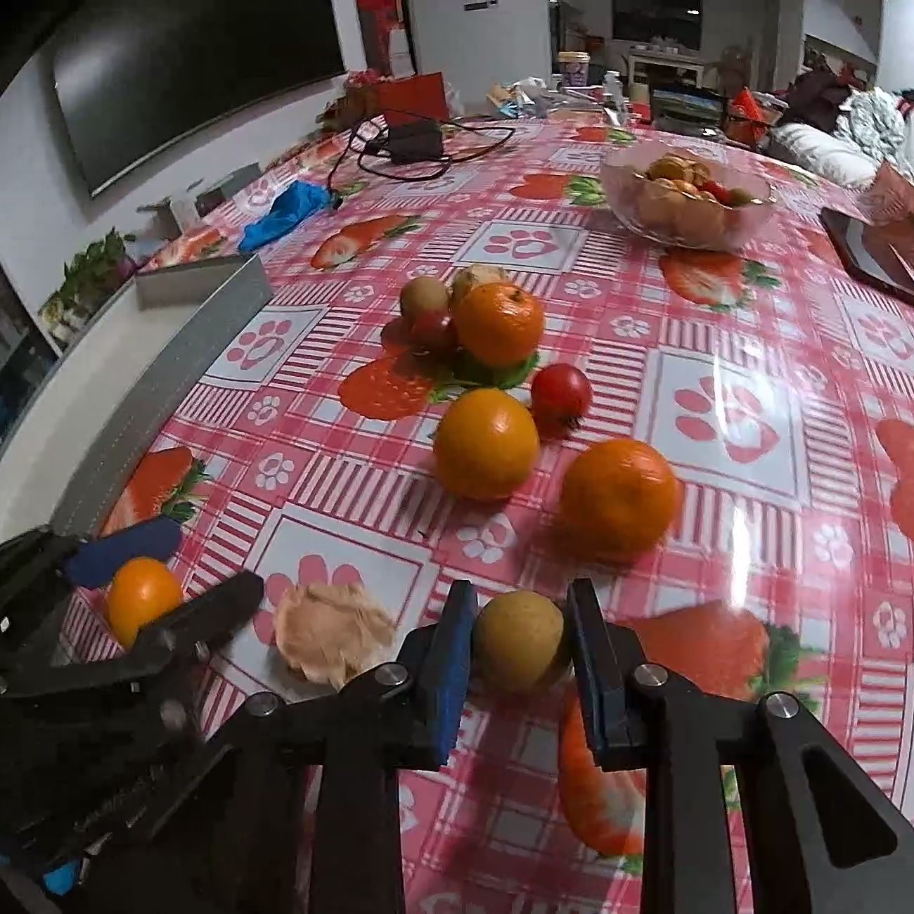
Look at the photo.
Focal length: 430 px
Going straight to the orange seen at [484, 446] from the phone, does the wrist move toward the image's left or right side? Answer: left
When the fruit seen at [519, 630] and the phone are slid together sideways, which edge of the phone makes contact, left or right? Answer: left
If the image centre were the origin and the x-axis pointed left, would the blue cloth seen at [304, 198]'s x value be negative or positive? Answer: positive
Would the blue cloth seen at [304, 198] be in the half of this photo touching the neighbouring image if the neighbour went on the left? Answer: yes
If the photo is rotated 90 degrees clockwise, which ends up farther left: the fruit seen at [519, 630] or the orange seen at [484, 446]? Answer: the fruit
